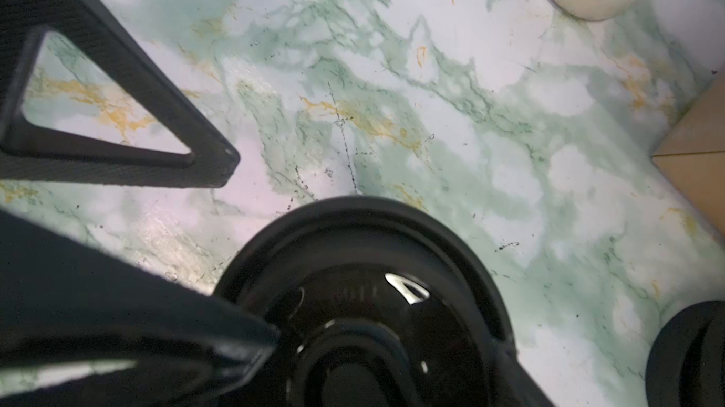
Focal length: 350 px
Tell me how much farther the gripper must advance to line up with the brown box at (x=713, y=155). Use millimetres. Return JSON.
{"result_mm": 94}

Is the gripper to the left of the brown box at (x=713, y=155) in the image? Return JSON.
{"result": true}

